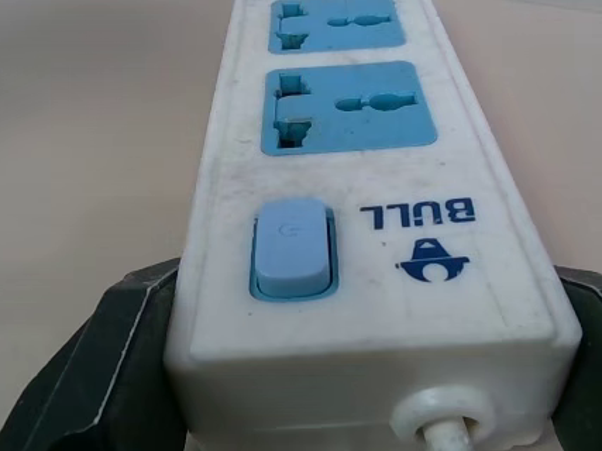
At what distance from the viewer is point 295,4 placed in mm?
150

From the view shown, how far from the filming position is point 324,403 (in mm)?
78

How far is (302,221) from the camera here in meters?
0.083

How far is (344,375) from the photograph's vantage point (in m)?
0.073

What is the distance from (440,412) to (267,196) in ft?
0.142

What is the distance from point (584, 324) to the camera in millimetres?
74

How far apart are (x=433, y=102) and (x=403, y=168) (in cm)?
2.3

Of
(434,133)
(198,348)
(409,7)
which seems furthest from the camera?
(409,7)

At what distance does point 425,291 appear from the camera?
0.249 feet

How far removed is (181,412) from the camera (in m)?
0.078

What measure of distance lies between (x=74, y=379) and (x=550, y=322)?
0.192ft

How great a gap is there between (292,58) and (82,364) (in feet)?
0.289

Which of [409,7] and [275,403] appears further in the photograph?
[409,7]

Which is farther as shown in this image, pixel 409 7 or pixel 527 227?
pixel 409 7

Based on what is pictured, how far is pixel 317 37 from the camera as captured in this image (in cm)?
13.5

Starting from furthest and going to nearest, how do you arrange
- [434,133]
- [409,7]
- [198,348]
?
1. [409,7]
2. [434,133]
3. [198,348]

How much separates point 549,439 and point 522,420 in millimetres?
22

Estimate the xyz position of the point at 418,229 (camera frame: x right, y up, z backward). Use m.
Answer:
(0.018, -0.001, -0.085)

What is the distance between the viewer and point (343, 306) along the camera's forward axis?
7.5 centimetres

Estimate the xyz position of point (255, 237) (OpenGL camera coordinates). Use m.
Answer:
(-0.007, -0.002, -0.081)

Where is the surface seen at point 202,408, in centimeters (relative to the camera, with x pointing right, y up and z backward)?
(-1.4, -2.5, -7.7)

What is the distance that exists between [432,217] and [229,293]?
33mm
